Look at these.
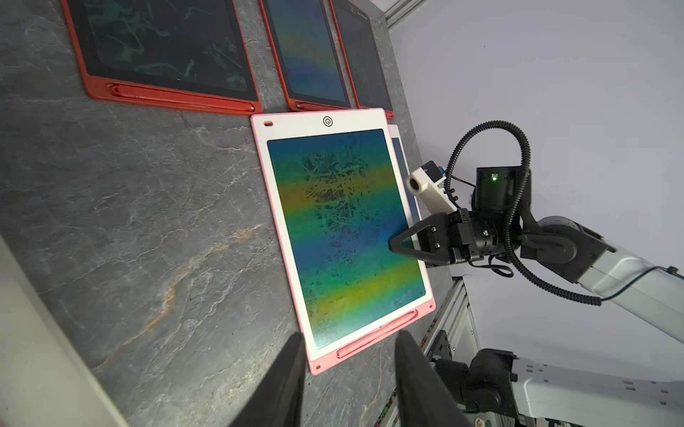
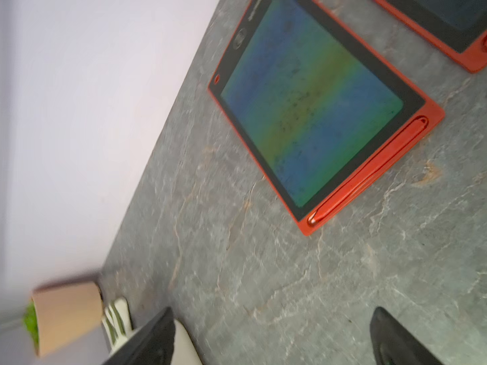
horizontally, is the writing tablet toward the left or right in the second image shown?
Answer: right
